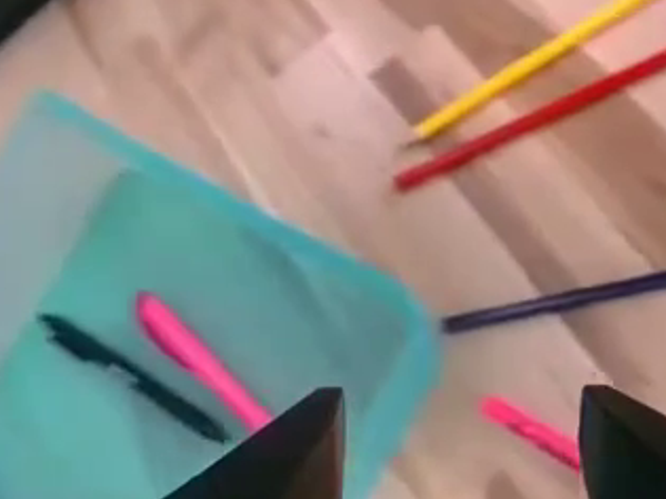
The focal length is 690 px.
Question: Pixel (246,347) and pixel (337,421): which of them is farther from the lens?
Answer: Pixel (246,347).

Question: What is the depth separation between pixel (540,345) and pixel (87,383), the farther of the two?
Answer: 0.097 meters.

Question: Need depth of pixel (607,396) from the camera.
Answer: 0.096 meters.

